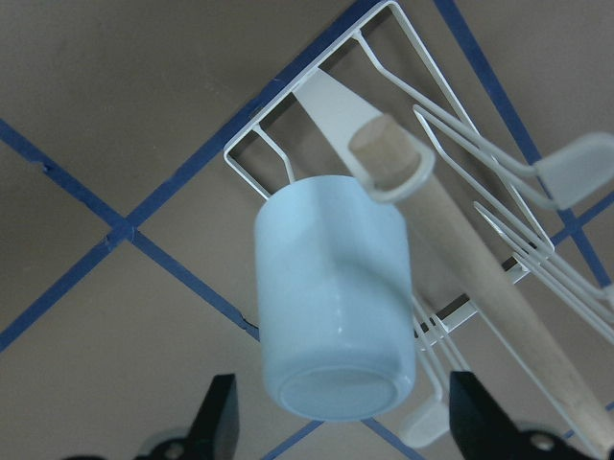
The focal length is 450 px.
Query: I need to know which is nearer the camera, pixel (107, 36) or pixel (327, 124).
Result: pixel (327, 124)
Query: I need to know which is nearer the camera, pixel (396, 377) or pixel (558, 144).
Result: pixel (396, 377)
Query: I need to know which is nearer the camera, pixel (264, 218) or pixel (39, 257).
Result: pixel (264, 218)
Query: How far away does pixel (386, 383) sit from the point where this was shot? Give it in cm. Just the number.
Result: 17.1
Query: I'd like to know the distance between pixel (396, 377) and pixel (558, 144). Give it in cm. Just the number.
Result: 23.5
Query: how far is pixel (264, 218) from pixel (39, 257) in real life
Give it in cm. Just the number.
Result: 17.5
